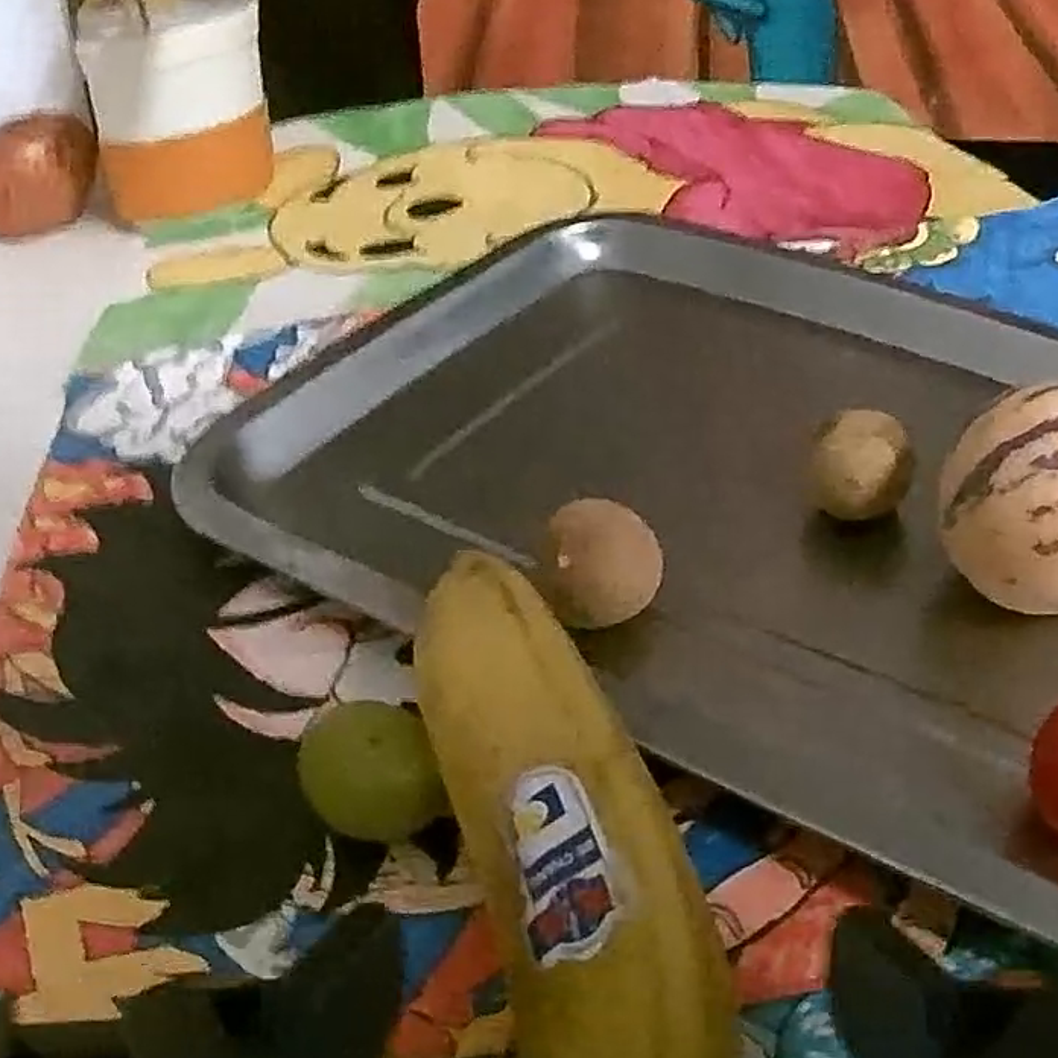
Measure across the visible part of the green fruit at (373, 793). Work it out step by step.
Actual size ≈ 2.6 cm
Opposite edges: (346, 703), (389, 843)
Size in pixels = √((389 − 346)² + (843 − 703)²) = 146 px
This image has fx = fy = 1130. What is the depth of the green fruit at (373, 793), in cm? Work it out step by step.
Depth = focal length × actual size ÷ size in pixels = 1130 × 2.6 ÷ 146 = 20.1 cm
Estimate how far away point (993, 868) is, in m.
0.181
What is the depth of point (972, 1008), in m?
0.100
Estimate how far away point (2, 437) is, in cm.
32.5
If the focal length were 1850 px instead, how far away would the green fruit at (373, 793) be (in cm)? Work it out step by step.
Depth = focal length × actual size ÷ size in pixels = 1850 × 2.6 ÷ 146 = 32.9 cm
